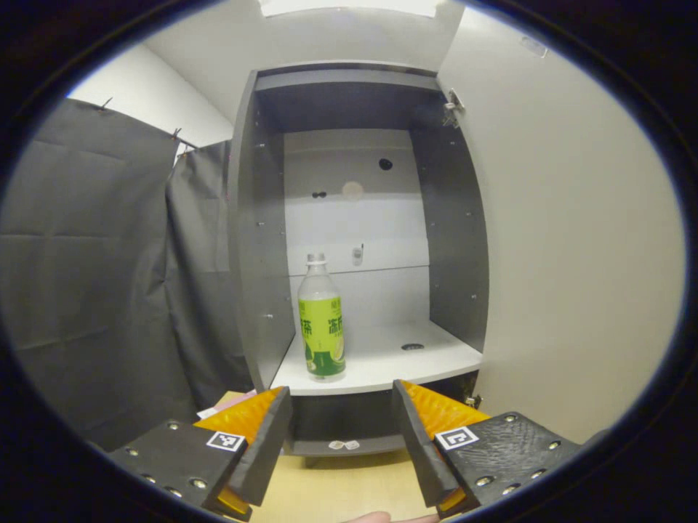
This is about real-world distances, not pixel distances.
Between point <379, 189> and point <191, 159>, the distance is 1075 mm.
Of point <343, 155> and point <294, 386>, the lower depth value goes to point <294, 386>.
The camera sees point <379, 189> at a depth of 584 mm.
Of point <178, 247> and point <277, 306>, the shallower in depth is point <277, 306>.
The estimated depth of point <203, 260> from the camera is 870 mm.
Going straight from point <343, 155> to point <203, 260> covers 756 mm.
The segment joining point <178, 247> and point <294, 386> has a length of 931 mm.
